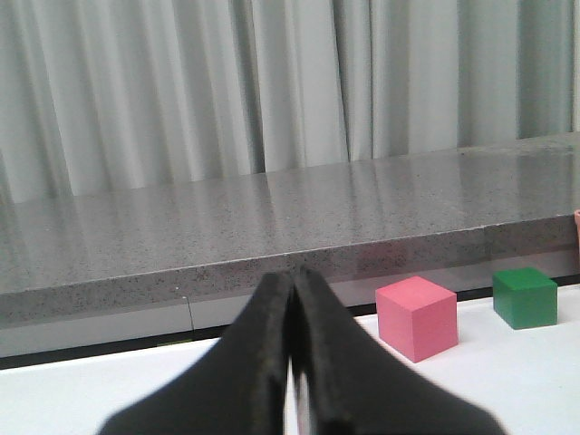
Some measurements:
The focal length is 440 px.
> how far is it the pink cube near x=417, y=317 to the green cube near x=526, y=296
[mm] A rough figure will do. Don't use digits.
one hundred thirty-four millimetres
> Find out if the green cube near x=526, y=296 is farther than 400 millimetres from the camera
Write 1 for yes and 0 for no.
1
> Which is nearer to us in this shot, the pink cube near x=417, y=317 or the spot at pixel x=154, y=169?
the pink cube near x=417, y=317
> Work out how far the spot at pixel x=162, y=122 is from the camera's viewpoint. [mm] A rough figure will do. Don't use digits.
one thousand one hundred eighty-six millimetres
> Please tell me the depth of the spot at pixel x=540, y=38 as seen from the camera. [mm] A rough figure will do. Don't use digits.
one thousand one hundred seventy-eight millimetres
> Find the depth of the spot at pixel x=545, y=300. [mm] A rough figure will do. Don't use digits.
four hundred ninety-one millimetres
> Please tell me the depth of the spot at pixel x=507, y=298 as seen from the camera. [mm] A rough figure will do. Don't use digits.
five hundred two millimetres
